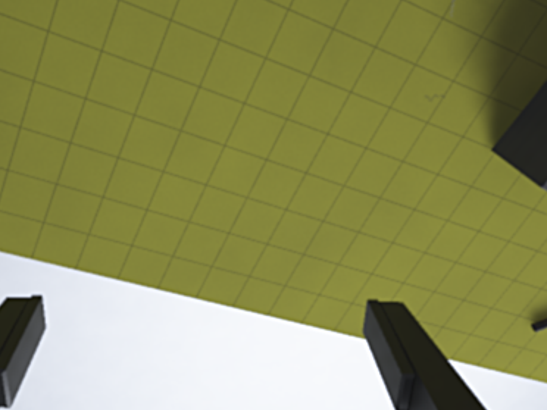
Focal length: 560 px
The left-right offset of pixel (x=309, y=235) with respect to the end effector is 1.5 inches right.
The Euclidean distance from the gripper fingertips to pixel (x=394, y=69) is 4.1 inches.
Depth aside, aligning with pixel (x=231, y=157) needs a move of 0.3 inches right and 0.3 inches up.
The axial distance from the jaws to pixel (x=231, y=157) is 2.9 inches.
